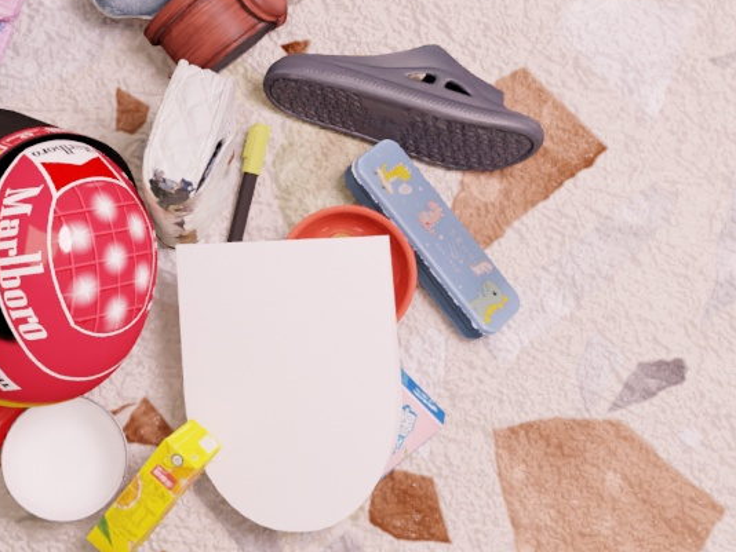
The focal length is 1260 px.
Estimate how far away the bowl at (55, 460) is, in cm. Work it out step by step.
Endpoints: (0, 456), (127, 456)
Real size ≈ 11.7 cm
Size in the image = 127 - 0 = 127 px
Depth = focal length · real size / size in the image = 1260 · 11.7 / 127 = 116.1 cm
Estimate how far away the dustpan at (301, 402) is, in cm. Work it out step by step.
Endpoints: (288, 240), (288, 532)
Real size ≈ 26.4 cm
Size in the image = 532 - 240 = 292 px
Depth = focal length · real size / size in the image = 1260 · 26.4 / 292 = 113.9 cm
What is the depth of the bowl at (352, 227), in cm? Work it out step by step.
Endpoints: (297, 222), (411, 304)
Real size ≈ 13.1 cm
Size in the image = √((411 - 297)² + (304 - 222)²) = 140 px
Depth = focal length · real size / size in the image = 1260 · 13.1 / 140 = 117.9 cm
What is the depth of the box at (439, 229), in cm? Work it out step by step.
Endpoints: (363, 155), (501, 328)
Real size ≈ 20.8 cm
Size in the image = √((501 - 363)² + (328 - 155)²) = 221 px
Depth = focal length · real size / size in the image = 1260 · 20.8 / 221 = 118.6 cm
